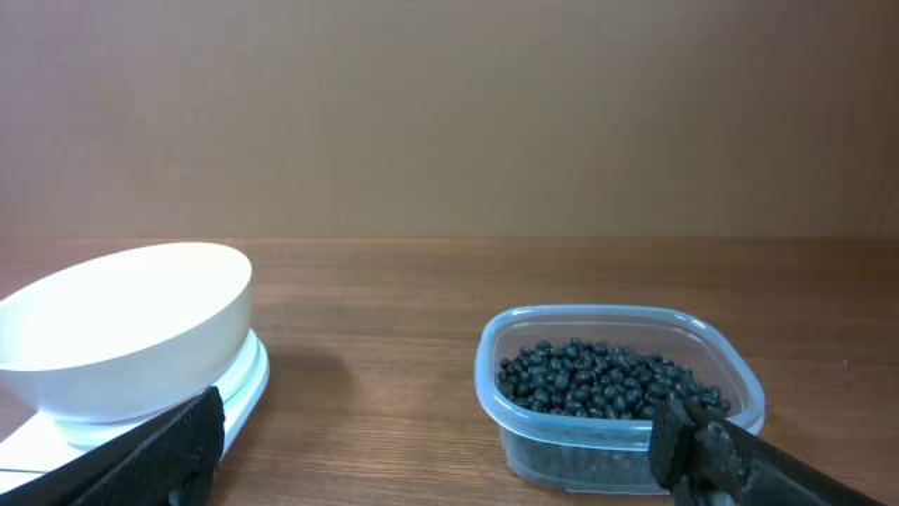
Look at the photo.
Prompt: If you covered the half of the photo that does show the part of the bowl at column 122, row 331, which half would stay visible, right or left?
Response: Right.

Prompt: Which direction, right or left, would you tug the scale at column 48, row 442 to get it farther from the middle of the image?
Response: Left.

